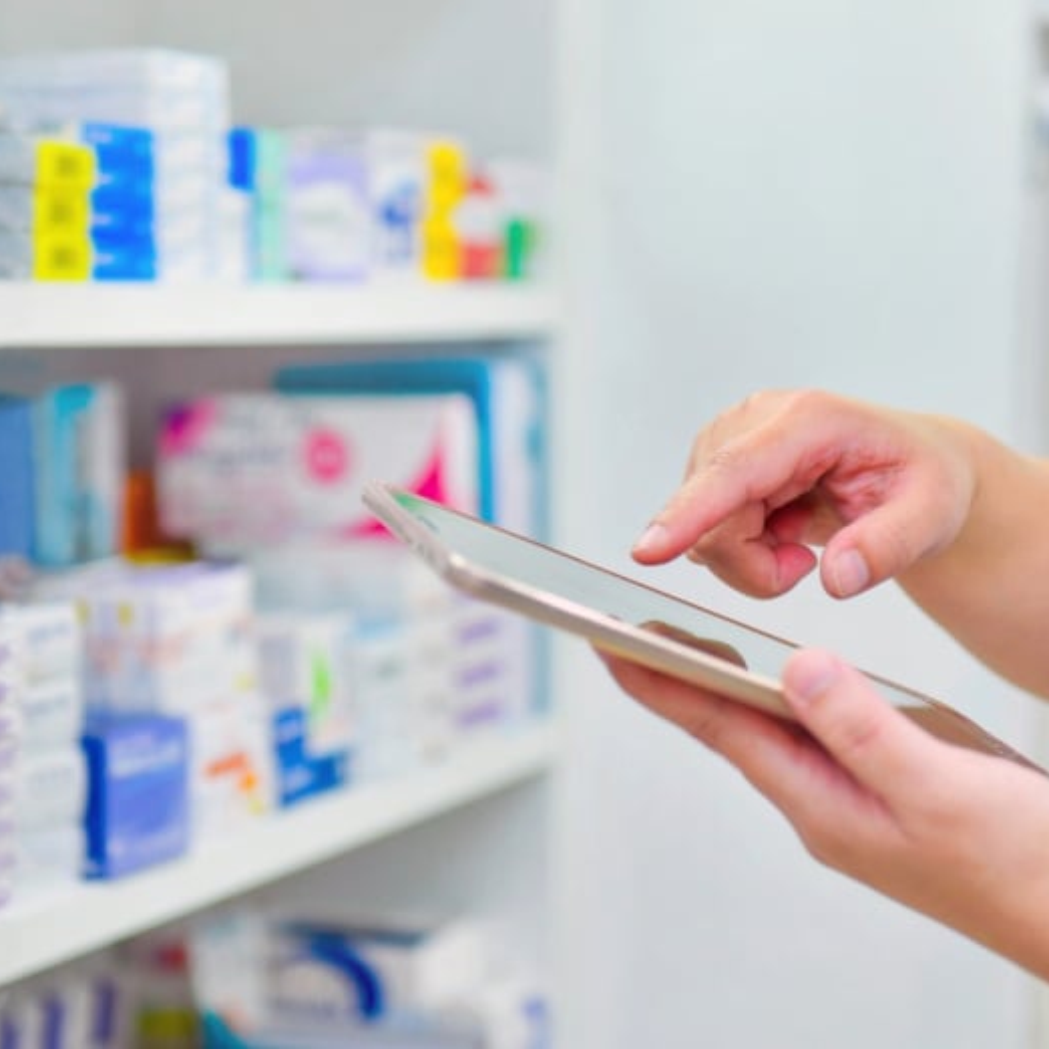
<question>Is it the case that the blue medicine box located at [135, 792] lies farther from the camera than the medicine box located at [308, 463]?</question>
<answer>nope</answer>
<question>Of the spot at [133, 203] and the tablet computer, which one is farther from the camera?</question>
<answer>spot at [133, 203]</answer>
<question>What's the range from the camera to the spot at [173, 696] in feet? Number only.</question>
<answer>4.8</answer>
<question>Give me the range from the camera to the spot at [199, 425]. Use feet. Number only.</question>
<answer>5.5</answer>
<question>Estimate depth: the spot at [316, 437]. Use feet. Number only.</question>
<answer>5.5</answer>
<question>Q: distance between the medicine box located at [308, 463] and the blue medicine box located at [135, 792] in feet? Number only.</question>
<answer>0.9</answer>
